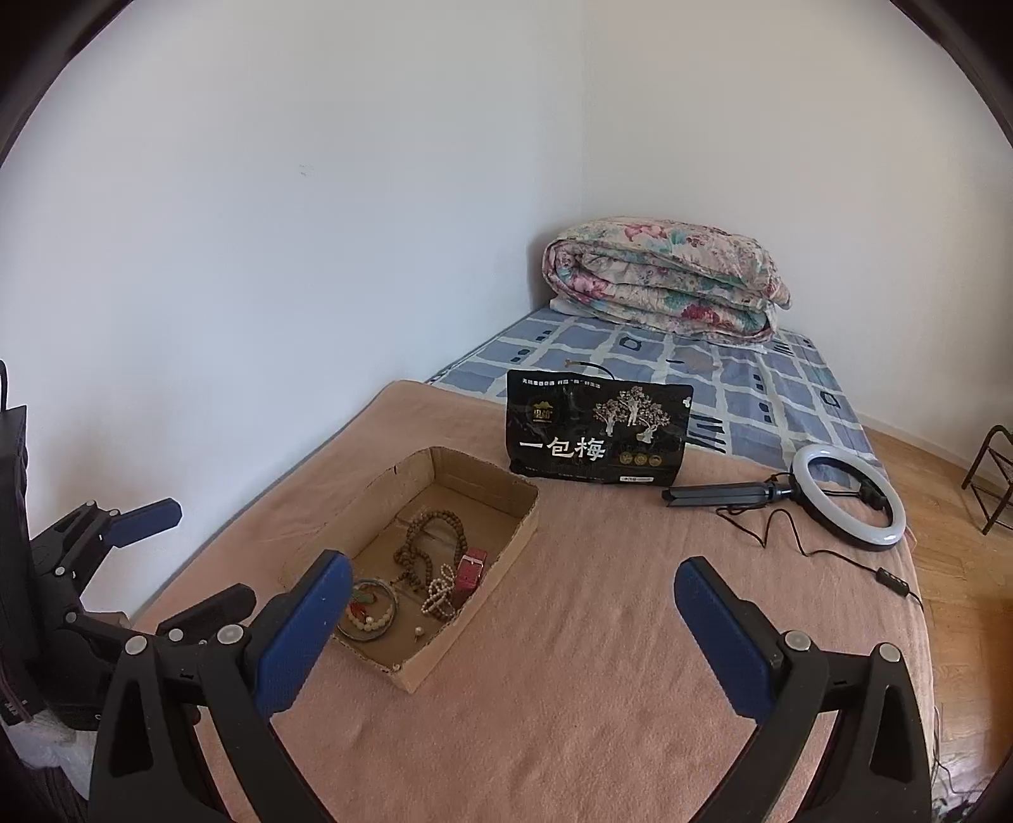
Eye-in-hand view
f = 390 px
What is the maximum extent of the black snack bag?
approximately 23.3cm

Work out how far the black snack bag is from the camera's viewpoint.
approximately 49.4cm

